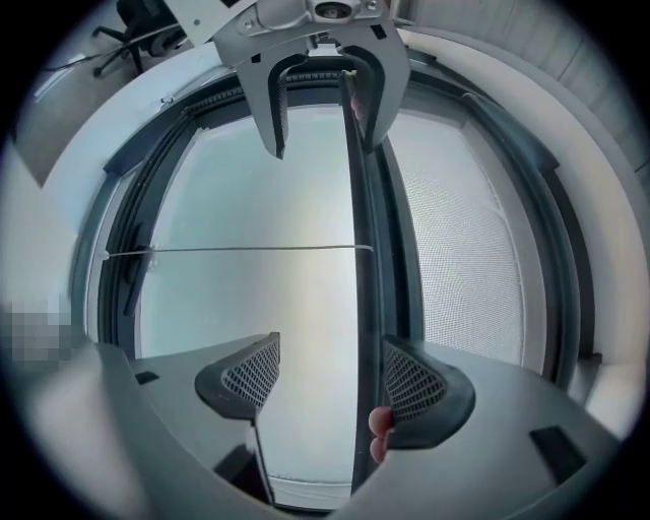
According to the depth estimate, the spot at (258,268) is 17.9 centimeters from the camera.
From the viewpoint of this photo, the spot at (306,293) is 17.0 centimeters away.
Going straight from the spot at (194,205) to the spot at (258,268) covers 18.3 centimeters.
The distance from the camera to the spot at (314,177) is 21.0 centimeters.
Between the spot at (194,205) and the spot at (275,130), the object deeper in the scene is the spot at (194,205).
